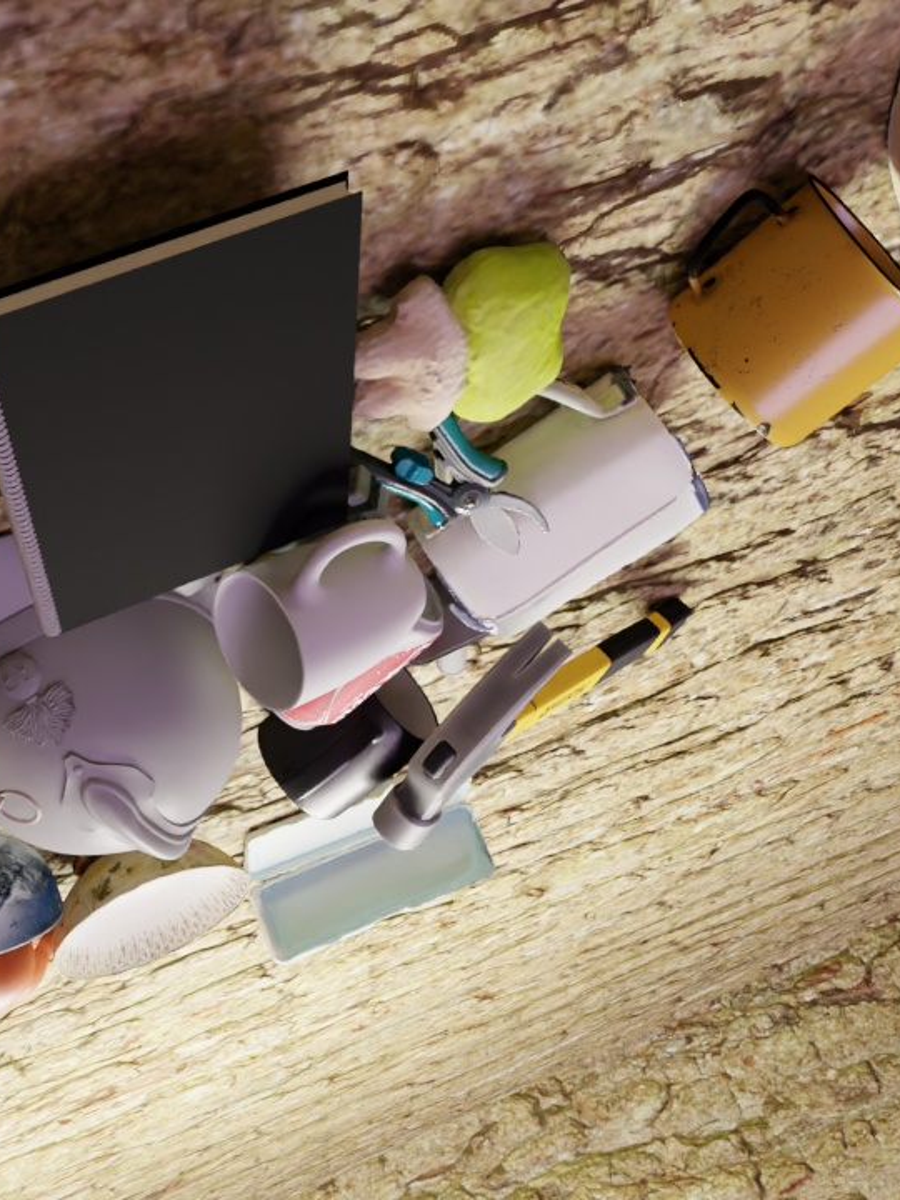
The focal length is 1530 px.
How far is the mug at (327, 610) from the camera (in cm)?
73.2
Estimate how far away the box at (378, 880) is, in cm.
118.9
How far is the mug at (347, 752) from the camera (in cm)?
94.3
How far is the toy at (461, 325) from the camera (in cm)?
69.5
